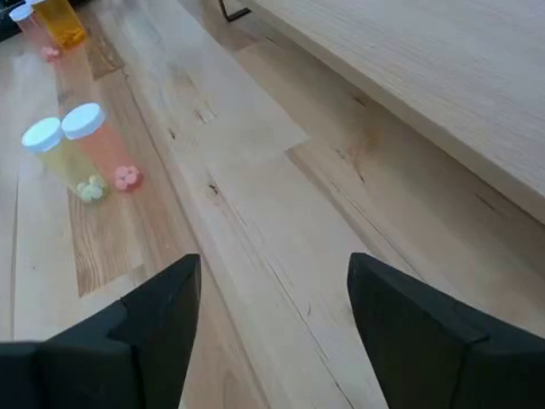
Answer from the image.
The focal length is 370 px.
- z offset the spot at (56, 91) from the spot at (141, 289): 32 centimetres.
- camera depth of the spot at (192, 161): 27 centimetres.
- estimated depth of the spot at (510, 116): 17 centimetres.
- lens-to-spot at (446, 115) distance: 17 centimetres.
- the spot at (441, 301) range from camera: 8 centimetres.
- the spot at (39, 250) distance from the spot at (192, 161): 12 centimetres.
- line length the spot at (141, 289) to the spot at (56, 91): 41 centimetres.
